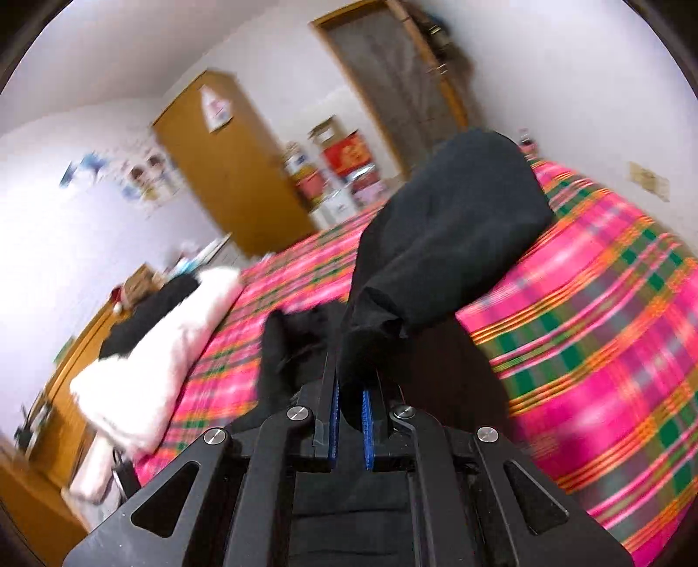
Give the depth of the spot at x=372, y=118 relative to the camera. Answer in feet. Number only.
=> 7.1
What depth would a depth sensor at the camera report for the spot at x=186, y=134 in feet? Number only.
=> 5.7
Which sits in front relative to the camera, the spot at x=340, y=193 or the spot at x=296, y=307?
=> spot at x=296, y=307
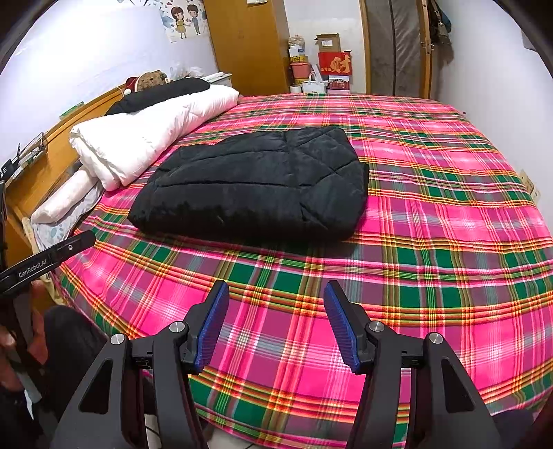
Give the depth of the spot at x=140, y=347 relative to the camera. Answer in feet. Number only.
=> 0.2
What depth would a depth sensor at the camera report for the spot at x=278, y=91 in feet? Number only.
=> 6.7
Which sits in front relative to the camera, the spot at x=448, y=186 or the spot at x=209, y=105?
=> spot at x=448, y=186
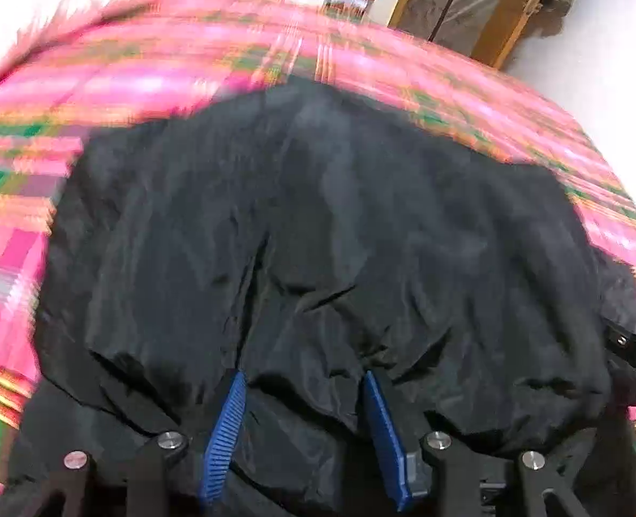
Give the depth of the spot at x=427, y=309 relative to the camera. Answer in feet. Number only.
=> 0.4
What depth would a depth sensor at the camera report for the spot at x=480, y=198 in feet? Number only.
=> 0.6
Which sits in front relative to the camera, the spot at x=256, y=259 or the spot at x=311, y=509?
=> spot at x=311, y=509
